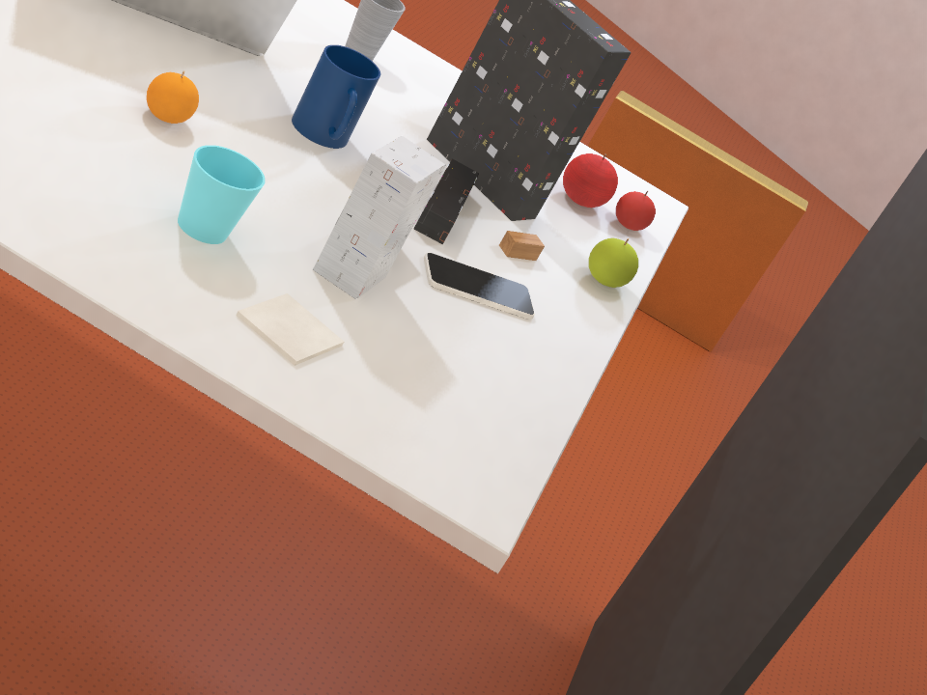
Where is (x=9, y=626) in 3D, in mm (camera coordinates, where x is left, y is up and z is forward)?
(669, -411, 2511)

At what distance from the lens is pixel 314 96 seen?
232.7 centimetres

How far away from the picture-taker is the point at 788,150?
5.611 meters

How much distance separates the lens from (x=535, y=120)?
2388 millimetres

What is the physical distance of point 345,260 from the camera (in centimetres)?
205.7

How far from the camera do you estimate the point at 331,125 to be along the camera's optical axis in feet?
7.668

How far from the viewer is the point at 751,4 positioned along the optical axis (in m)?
5.616

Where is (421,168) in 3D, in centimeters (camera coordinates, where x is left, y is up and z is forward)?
(5.0, 21.2, 202.1)

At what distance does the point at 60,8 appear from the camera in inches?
91.43

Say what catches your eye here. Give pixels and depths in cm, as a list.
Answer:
- block (521, 245): 234.1 cm
- mug (335, 97): 231.4 cm

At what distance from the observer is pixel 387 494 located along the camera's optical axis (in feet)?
5.960

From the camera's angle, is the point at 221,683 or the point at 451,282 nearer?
the point at 451,282

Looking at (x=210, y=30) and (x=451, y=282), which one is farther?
(x=210, y=30)

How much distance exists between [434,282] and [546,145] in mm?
322

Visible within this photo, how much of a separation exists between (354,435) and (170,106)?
0.574 meters

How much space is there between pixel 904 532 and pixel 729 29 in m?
2.258

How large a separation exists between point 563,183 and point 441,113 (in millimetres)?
220

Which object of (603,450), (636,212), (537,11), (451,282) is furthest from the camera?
(603,450)
